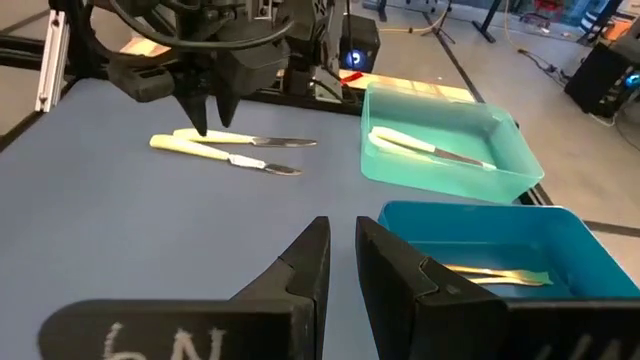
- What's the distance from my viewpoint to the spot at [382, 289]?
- 8.0 cm.
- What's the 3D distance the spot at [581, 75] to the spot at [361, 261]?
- 390.5 cm.
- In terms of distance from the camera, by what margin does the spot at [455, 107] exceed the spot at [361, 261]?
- 48.0 cm.
